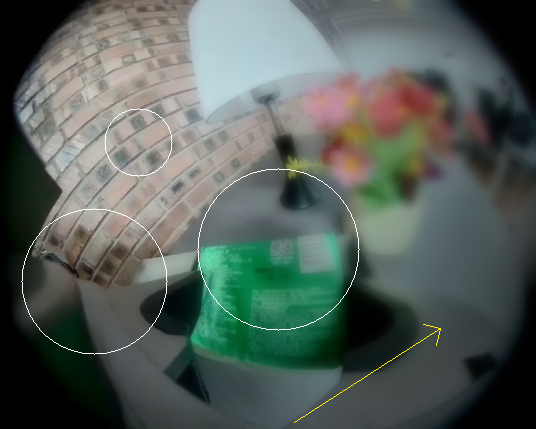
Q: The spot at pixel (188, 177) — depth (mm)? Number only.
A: 379
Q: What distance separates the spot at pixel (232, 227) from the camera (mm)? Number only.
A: 299
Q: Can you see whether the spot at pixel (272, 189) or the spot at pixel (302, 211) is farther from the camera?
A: spot at pixel (272, 189)
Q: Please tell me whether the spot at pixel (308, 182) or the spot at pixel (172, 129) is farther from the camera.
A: spot at pixel (172, 129)
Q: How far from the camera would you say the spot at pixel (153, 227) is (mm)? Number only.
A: 308
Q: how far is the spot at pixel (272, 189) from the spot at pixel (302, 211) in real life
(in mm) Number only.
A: 139
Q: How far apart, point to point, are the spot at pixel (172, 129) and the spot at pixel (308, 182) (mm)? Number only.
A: 443
